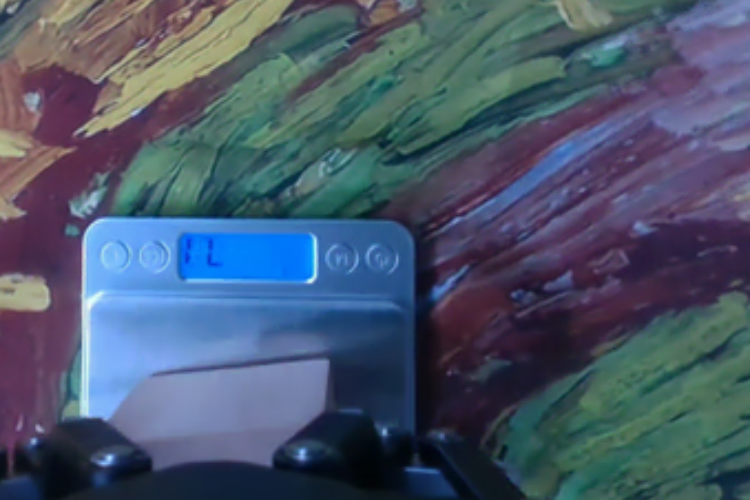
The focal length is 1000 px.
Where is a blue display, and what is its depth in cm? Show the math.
Location: (220, 257)
Edge pixels: (179, 255), (314, 258)
Size in the image = sqrt((314 - 179)^2 + (258 - 255)^2) = 135 px
Real size: about 4.1 cm
Depth = focal length * real size / size in the image = 1000 * 4.1 / 135 = 30.4 cm
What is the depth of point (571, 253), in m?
0.303
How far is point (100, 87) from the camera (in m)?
0.317
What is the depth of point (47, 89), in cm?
31.8
